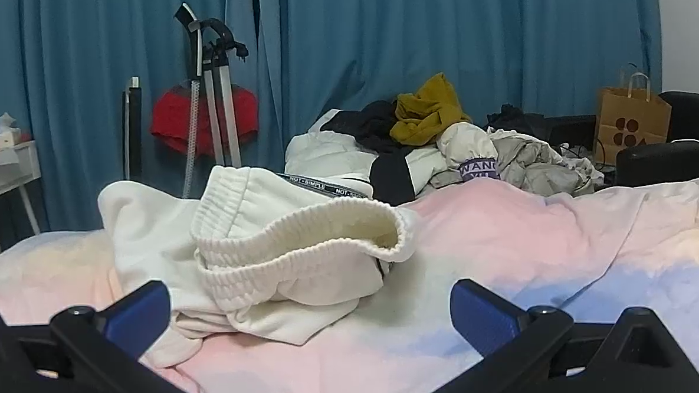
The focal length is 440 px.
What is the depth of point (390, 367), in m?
0.34
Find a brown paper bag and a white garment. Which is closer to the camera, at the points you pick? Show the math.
Brown paper bag: pixel (629, 116), depth ≈ 128.8 cm
White garment: pixel (266, 257), depth ≈ 35.5 cm
Compare the depths: 35.5 < 128.8
Closer: white garment
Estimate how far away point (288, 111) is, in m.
1.64
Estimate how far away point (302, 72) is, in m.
1.59
